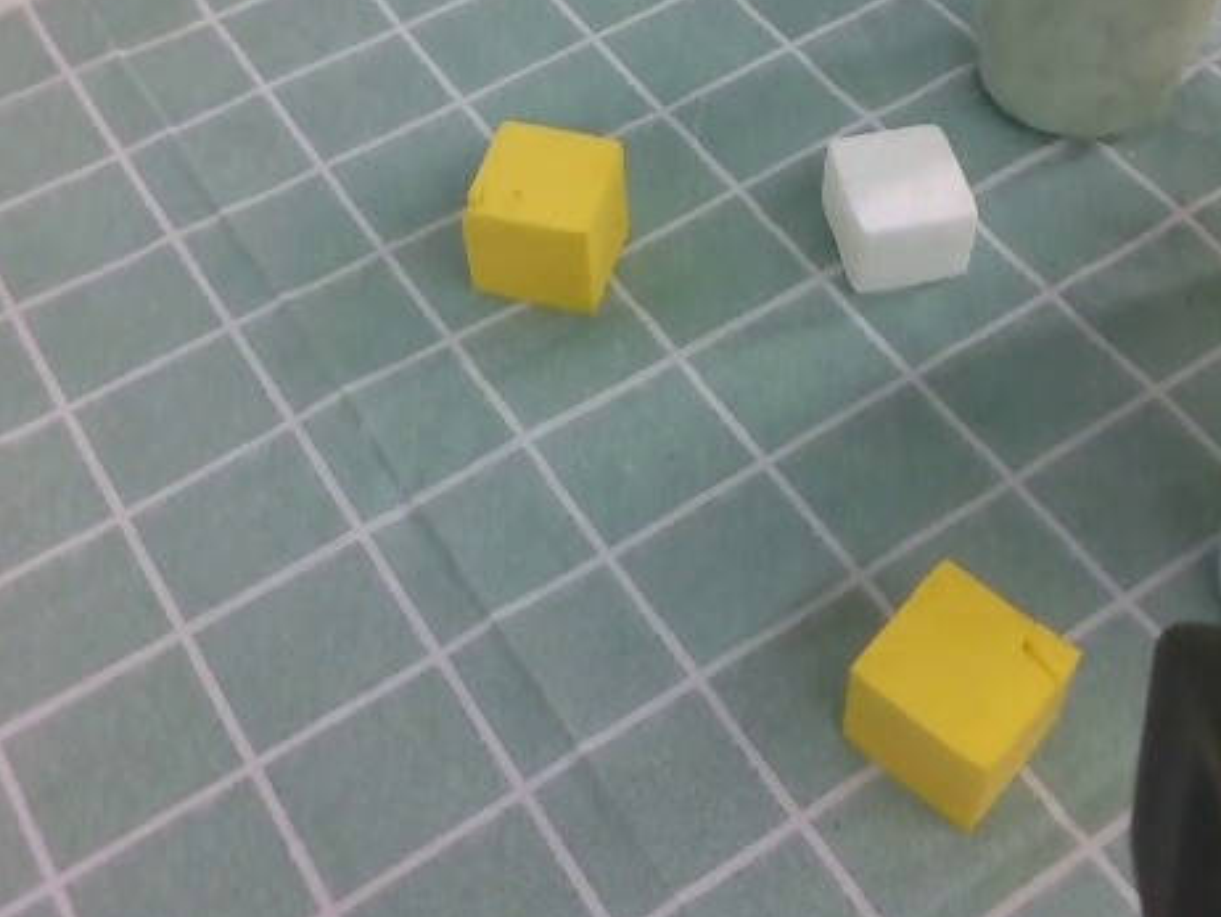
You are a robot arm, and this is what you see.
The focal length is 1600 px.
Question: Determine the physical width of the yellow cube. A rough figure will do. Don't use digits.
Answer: four centimetres

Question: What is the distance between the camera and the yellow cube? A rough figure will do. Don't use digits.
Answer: thirty-four centimetres

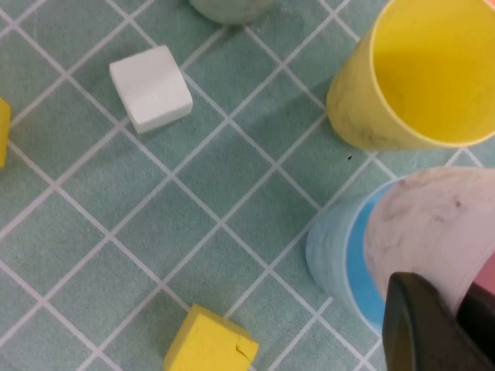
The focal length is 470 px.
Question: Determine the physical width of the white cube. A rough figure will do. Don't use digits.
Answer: four centimetres

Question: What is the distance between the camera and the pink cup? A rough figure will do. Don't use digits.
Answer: eleven centimetres

